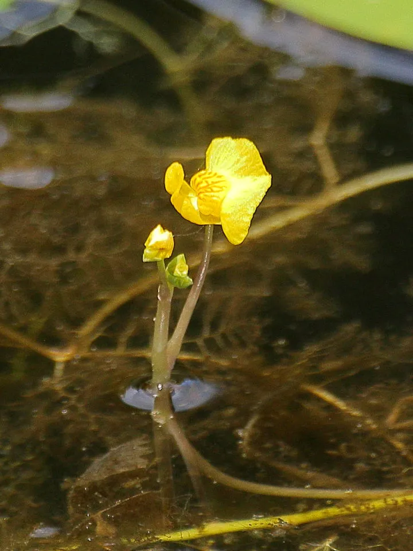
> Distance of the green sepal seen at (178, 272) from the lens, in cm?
Estimated at 21.8 cm.
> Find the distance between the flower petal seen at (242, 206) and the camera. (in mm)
It's roughly 212 mm from the lens.
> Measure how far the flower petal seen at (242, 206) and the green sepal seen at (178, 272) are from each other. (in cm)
Roughly 1.6 cm.
